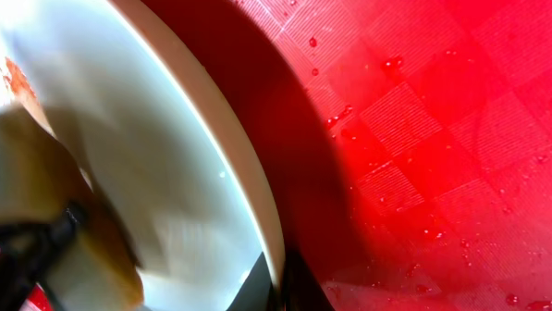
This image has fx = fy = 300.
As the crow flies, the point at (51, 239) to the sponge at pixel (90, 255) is 1.5 cm.
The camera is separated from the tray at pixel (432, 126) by 6.1 cm.
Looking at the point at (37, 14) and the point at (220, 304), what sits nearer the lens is the point at (37, 14).
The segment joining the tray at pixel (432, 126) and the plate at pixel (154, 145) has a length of 8.2 cm.
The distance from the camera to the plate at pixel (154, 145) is 10.0 cm.
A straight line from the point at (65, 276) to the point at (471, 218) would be 14.1 cm long.
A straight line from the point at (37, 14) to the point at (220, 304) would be 12.2 cm long.
